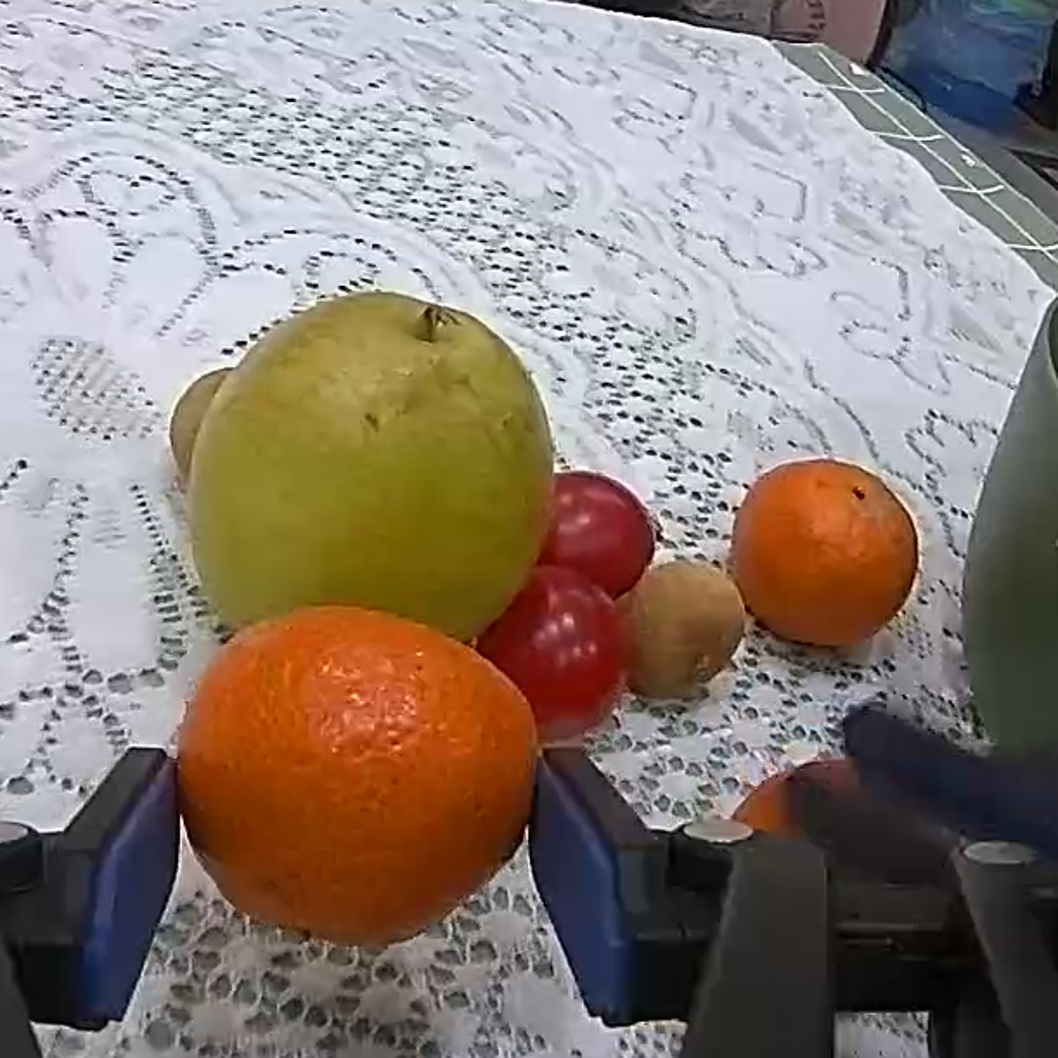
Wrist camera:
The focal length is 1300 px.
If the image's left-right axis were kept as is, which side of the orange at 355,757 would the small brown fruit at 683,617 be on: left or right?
Right
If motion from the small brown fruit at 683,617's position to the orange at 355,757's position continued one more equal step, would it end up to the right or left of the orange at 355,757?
Left
